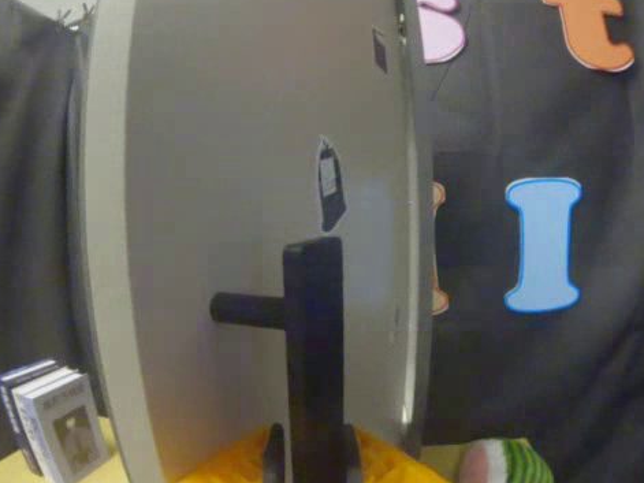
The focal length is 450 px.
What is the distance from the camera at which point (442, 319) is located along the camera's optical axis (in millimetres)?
925

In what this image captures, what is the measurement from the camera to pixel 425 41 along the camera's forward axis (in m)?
0.873

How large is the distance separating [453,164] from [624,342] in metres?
0.602

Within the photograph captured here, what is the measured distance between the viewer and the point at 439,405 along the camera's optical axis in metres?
0.944

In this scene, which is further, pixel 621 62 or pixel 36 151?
pixel 36 151

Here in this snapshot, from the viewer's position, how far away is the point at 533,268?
0.864 meters

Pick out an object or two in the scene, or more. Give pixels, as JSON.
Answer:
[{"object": "cabinet door", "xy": [252, 149]}, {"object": "dark handle", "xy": [315, 382]}]

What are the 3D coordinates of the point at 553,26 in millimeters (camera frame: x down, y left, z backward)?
(-542, -506, -781)

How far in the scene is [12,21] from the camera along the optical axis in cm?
78.3

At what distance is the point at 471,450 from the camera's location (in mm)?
763

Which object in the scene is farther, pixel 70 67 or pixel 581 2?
pixel 70 67

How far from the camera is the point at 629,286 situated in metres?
0.795

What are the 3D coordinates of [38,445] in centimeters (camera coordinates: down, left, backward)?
(40.7, 49.7, -59.3)

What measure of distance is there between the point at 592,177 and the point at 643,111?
0.218 metres

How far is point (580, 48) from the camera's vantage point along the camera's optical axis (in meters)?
0.769

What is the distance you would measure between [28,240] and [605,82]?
4.503ft

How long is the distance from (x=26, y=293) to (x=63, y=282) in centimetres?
12.6
